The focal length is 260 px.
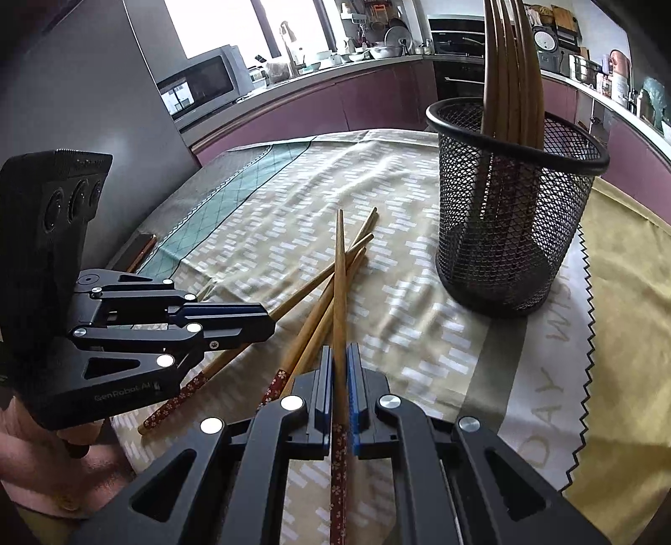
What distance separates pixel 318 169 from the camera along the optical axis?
0.277 meters

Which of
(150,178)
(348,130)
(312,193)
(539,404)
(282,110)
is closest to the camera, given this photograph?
(539,404)

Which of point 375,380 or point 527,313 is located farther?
point 527,313

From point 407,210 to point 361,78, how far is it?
4.227 feet

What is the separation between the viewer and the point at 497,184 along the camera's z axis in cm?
7.4

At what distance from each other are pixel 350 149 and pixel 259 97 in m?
0.609

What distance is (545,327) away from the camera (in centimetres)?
11.0

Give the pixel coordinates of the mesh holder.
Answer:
[511, 235]

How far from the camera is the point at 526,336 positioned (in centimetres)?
11.1

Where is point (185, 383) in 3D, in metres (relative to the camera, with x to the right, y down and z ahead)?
(-0.105, 0.064, 0.147)

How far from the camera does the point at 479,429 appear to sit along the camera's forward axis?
61 mm

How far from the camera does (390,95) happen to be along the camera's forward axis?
1.265 m

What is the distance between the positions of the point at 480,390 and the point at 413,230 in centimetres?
12.1

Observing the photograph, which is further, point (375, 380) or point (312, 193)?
point (312, 193)

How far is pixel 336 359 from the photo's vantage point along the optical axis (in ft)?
0.388

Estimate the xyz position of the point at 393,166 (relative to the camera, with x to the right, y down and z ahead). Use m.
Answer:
(0.059, -0.130, 0.243)

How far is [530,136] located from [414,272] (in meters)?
0.110

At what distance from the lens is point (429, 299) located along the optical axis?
14.3 centimetres
